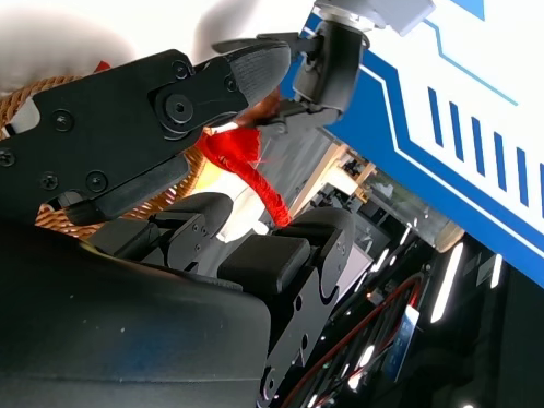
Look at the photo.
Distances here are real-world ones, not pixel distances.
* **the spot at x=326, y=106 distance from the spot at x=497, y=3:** 54.7 cm.
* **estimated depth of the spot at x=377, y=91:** 101.4 cm.
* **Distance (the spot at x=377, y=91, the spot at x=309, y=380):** 441.0 cm.
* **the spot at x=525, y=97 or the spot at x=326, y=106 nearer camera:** The spot at x=326, y=106.
